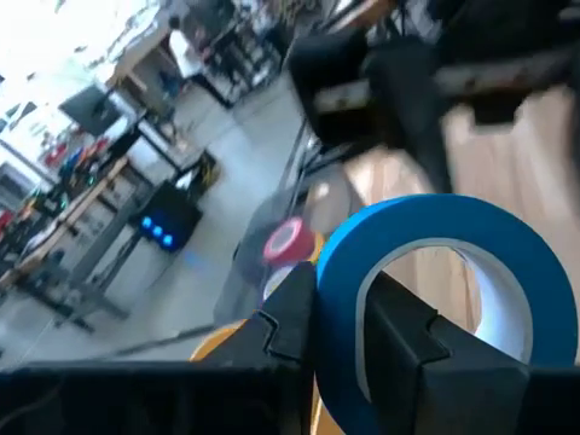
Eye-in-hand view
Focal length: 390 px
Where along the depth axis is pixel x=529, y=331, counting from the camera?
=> Pixel x=529, y=331 sits 8.3 centimetres from the camera.
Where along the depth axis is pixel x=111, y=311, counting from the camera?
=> Pixel x=111, y=311 sits 322.7 centimetres from the camera.
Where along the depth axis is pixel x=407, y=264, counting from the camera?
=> Pixel x=407, y=264 sits 38.2 centimetres from the camera.
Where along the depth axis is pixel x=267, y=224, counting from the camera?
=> Pixel x=267, y=224 sits 54.3 centimetres from the camera.
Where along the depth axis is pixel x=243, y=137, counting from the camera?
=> Pixel x=243, y=137 sits 467.2 centimetres from the camera.
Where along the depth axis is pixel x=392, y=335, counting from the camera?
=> Pixel x=392, y=335 sits 7.1 centimetres from the camera.
